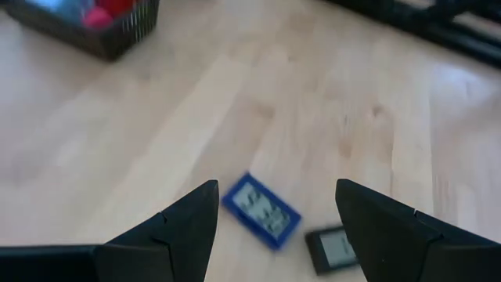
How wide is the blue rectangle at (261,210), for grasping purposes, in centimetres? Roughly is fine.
Best guess: 4 cm.
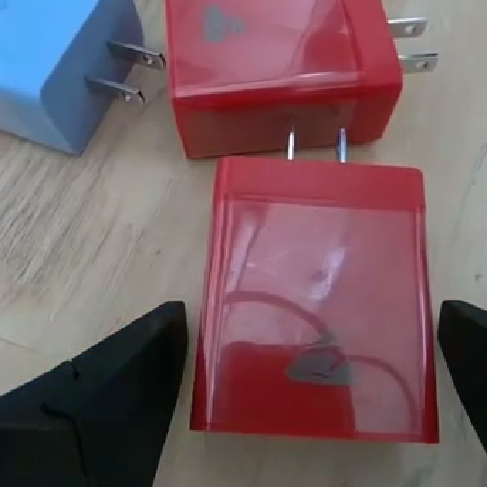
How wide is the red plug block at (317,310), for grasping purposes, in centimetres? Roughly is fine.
Best guess: 4 cm.
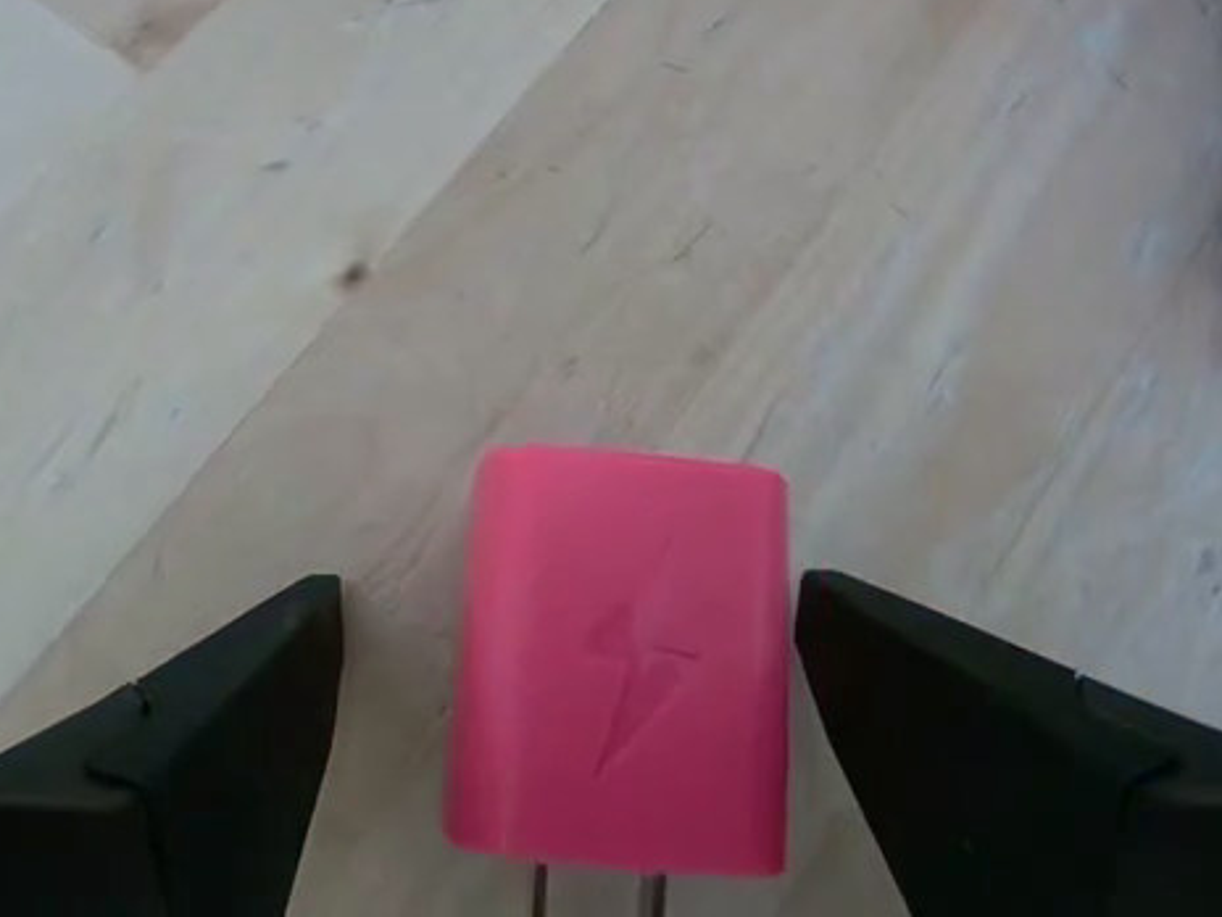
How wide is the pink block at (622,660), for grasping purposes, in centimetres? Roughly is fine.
Best guess: 3 cm.
